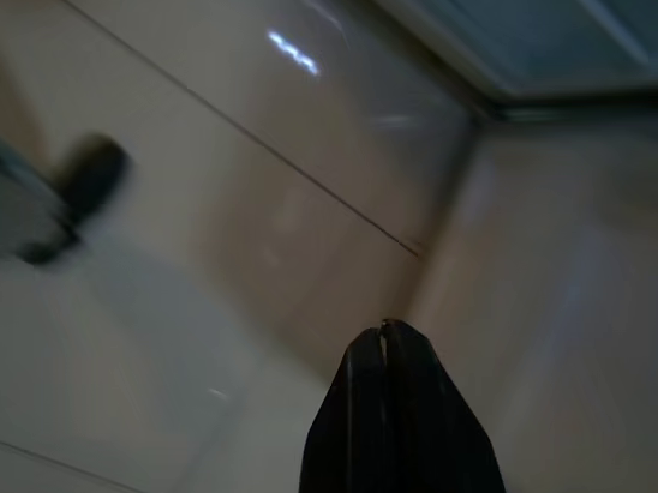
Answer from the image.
[request] What's the distance from my viewpoint to the spot at x=383, y=388? No need to be exact. Say it as you would aloud.
[reply] Eight centimetres
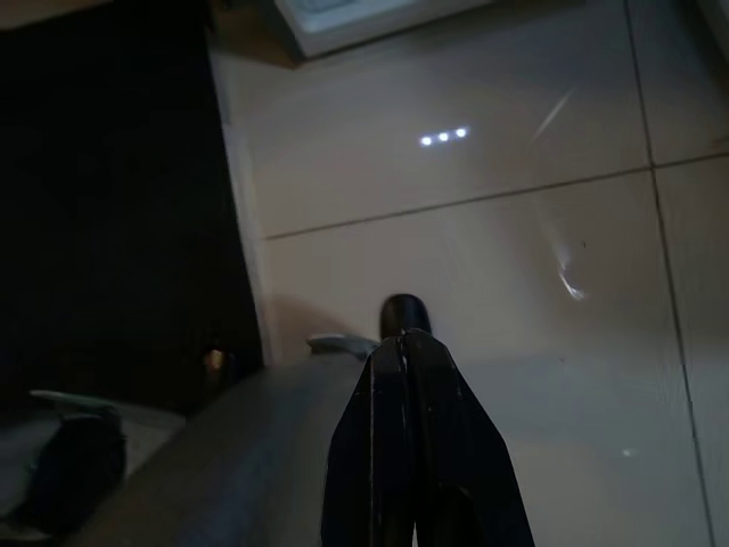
[request] What's the distance from my viewpoint to the spot at x=433, y=258? No need to be exact. Say it as you would aloud.
[reply] Sixty-one centimetres
